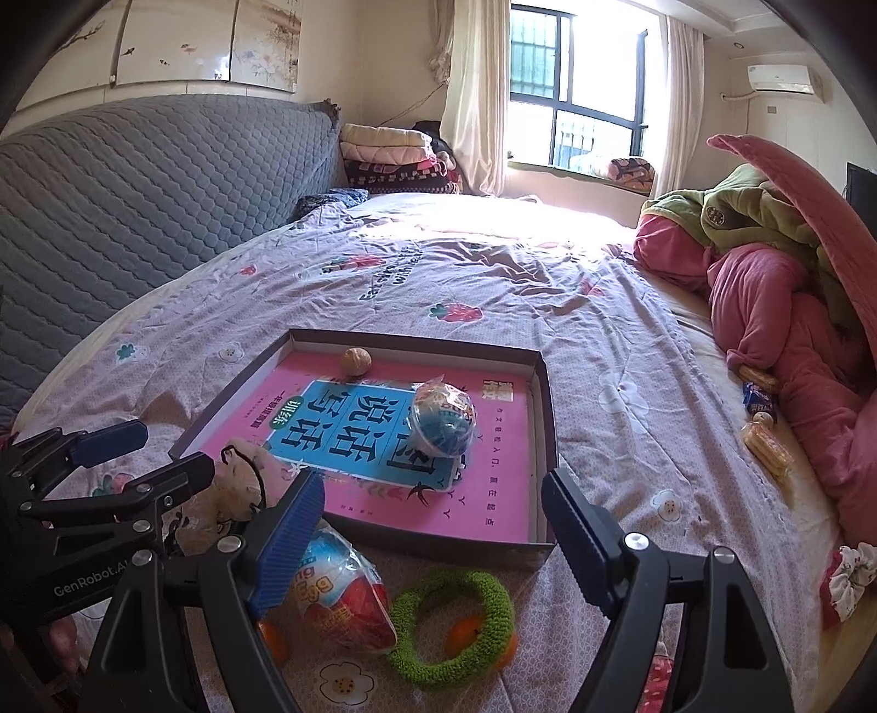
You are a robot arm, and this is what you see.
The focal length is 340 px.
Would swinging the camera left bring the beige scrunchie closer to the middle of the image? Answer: yes
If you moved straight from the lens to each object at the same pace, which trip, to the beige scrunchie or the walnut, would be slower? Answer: the walnut
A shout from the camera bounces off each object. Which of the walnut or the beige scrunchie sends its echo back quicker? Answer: the beige scrunchie
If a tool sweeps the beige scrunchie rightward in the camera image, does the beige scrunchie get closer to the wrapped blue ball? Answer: yes
